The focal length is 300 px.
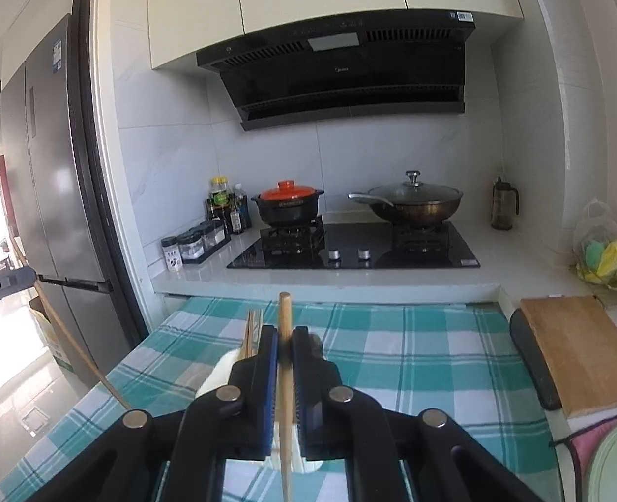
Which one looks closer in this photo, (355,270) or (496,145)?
(355,270)

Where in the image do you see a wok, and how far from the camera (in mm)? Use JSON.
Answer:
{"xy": [411, 203], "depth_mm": 801}

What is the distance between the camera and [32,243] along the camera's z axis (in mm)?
1023

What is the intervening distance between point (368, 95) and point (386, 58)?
0.167 metres

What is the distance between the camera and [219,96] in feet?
3.979

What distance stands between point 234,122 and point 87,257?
2.757ft

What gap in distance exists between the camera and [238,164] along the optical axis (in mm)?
1303

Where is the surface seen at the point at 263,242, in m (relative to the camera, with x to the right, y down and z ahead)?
(-0.154, -0.029, 1.027)

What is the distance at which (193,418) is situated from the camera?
6.5cm

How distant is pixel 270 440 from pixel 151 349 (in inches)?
27.55

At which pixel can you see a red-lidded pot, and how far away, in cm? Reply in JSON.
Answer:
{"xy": [288, 203], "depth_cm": 95.6}

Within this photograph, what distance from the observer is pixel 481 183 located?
3.528ft

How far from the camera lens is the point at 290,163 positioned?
125.4 cm

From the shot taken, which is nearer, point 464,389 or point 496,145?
point 464,389

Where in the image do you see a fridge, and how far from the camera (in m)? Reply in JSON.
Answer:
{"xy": [42, 188], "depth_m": 0.857}

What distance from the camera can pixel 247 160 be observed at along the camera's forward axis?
128.9 centimetres

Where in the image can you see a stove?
[351,248]

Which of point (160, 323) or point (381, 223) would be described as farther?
point (381, 223)

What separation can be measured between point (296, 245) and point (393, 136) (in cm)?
59.1

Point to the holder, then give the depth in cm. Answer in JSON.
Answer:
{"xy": [219, 370], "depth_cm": 39.3}

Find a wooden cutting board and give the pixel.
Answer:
(578, 350)

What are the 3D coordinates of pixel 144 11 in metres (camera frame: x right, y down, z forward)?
(-0.585, -0.906, 0.733)

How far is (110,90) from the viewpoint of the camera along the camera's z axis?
2.208 feet
